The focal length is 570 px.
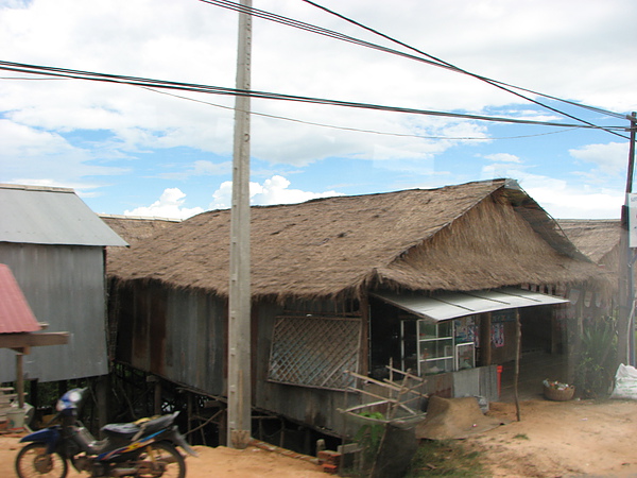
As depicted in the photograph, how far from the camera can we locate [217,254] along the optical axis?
1309 cm

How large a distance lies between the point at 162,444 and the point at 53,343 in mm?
1503

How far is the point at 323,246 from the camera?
431 inches

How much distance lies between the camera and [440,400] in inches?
365

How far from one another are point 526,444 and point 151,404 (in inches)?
474

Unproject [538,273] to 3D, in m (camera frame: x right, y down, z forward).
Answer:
(4.60, 0.72, 11.96)

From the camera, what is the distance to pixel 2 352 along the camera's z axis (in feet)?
37.4

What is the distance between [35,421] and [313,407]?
25.7 feet

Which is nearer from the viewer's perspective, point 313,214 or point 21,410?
point 21,410

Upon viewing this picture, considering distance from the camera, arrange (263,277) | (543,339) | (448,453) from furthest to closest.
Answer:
(543,339), (263,277), (448,453)

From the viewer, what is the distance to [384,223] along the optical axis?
36.7 feet

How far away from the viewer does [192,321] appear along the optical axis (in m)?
12.2

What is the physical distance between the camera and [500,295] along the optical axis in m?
10.5

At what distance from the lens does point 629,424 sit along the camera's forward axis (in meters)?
9.32

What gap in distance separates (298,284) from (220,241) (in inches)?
219

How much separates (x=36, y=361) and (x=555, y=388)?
10.6 meters

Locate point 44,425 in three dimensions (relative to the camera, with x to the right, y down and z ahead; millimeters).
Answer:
(-6172, 4190, 12883)

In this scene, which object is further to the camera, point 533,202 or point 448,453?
point 533,202

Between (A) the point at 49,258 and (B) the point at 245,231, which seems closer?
(B) the point at 245,231

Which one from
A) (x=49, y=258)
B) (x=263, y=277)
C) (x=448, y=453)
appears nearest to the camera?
(x=448, y=453)

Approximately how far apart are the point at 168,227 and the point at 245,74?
34.2 ft

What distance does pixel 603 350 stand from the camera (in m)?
12.4

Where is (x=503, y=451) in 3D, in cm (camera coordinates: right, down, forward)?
(256, 294, 791)
